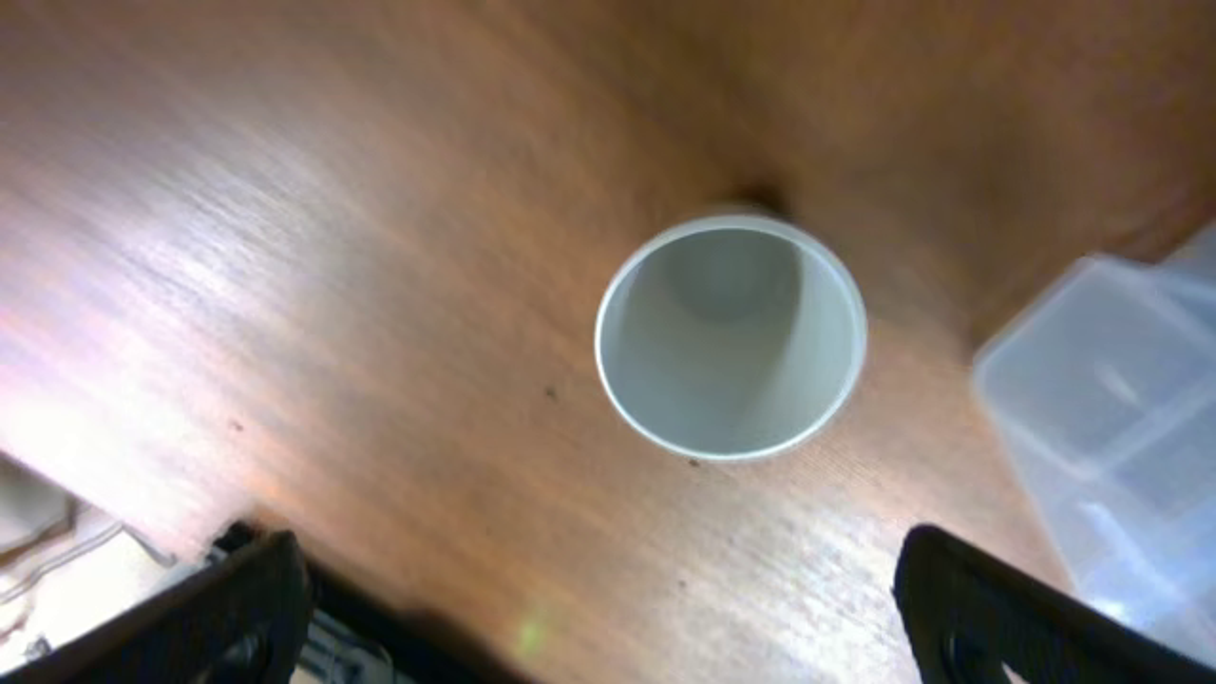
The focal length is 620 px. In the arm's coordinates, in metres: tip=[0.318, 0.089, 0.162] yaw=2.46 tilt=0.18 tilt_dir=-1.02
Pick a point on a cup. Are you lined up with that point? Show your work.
Cup: at (732, 310)
Where the gripper would land: (680, 269)
Gap right in the picture ≈ 0.022 m
Gap up in the picture ≈ -0.016 m
Picture right, in the arm's axes = (cos(yaw), sin(yaw)) = (cos(2.46), sin(2.46)) = (-0.777, 0.630)
Picture up, in the arm's axes = (-sin(yaw), cos(yaw)) = (-0.630, -0.777)
Move = gap right · picture right + gap up · picture up = 0.022 · (-0.777, 0.630) + (-0.016) · (-0.630, -0.777) = (-0.007, 0.026) m
Target = tip + move = (0.318, 0.089) + (-0.007, 0.026) = (0.311, 0.115) m
Length of the move = √((-0.007)² + 0.026²) = 0.027 m
Lined up (within 0.02 m)? 0.027 ≥ 0.02, so no
